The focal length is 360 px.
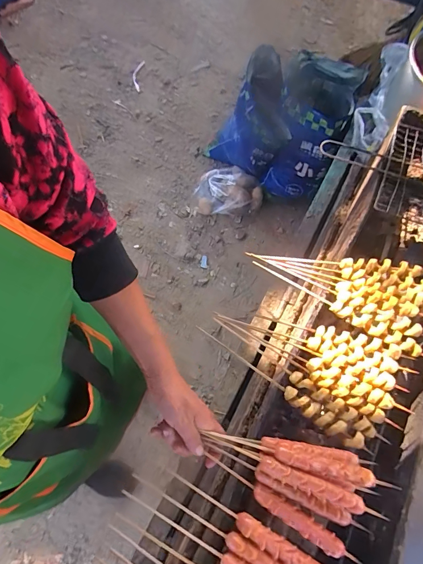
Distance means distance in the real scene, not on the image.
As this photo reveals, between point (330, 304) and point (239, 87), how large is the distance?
130.4 centimetres

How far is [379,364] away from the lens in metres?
0.501

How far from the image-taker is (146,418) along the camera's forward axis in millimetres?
1196

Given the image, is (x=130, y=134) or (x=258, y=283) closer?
(x=258, y=283)

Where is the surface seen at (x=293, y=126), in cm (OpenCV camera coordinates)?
(24.1, -45.9, 105.0)

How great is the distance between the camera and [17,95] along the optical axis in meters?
0.245

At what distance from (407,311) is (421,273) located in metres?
0.072

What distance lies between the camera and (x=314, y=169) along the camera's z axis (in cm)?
113.6

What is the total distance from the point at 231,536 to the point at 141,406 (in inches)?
32.54

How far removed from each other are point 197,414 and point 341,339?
234 mm

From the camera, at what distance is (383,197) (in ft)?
2.052

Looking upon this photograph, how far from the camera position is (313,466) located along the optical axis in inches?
16.97

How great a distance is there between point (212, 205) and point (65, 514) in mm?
1169

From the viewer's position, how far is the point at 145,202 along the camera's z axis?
1442 mm

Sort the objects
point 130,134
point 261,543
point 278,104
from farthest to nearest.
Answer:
point 130,134
point 278,104
point 261,543

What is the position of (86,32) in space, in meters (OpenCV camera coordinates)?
(-0.558, -1.114, 1.589)

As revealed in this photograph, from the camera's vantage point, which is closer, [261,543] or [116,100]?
[261,543]

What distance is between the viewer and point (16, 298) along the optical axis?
0.816 ft

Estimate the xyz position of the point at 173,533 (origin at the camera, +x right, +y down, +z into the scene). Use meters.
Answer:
(-0.075, 0.497, 0.704)

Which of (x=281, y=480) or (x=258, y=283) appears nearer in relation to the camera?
(x=281, y=480)

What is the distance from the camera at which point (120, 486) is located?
109.9cm

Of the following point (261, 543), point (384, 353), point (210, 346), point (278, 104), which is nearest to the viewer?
point (261, 543)

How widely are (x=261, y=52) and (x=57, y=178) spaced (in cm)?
97.1
